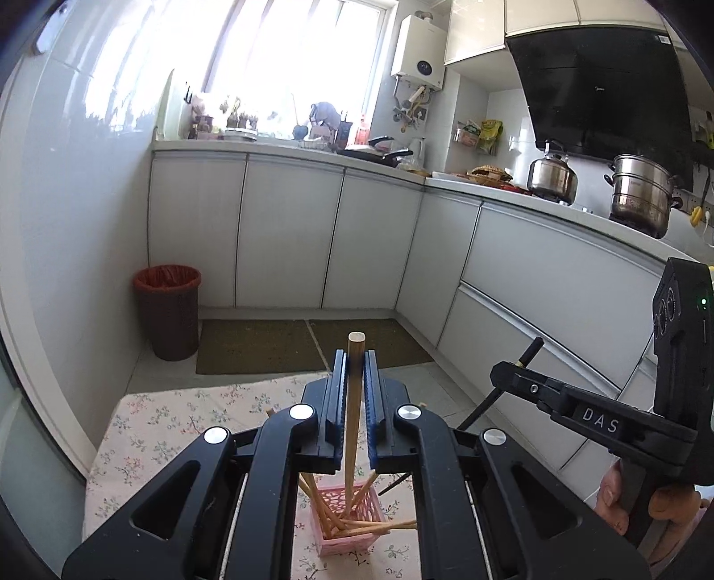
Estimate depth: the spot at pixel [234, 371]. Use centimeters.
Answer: Approx. 87.5 centimeters.
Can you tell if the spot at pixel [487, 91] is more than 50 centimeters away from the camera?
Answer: Yep.
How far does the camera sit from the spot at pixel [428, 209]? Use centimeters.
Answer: Approx. 119.0 centimeters.
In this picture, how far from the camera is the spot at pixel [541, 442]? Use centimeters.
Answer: Approx. 60.6 centimeters.
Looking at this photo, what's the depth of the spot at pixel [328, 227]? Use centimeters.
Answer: Approx. 112.9 centimeters.
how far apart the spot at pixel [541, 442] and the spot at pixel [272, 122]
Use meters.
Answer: Approx. 1.965 meters.
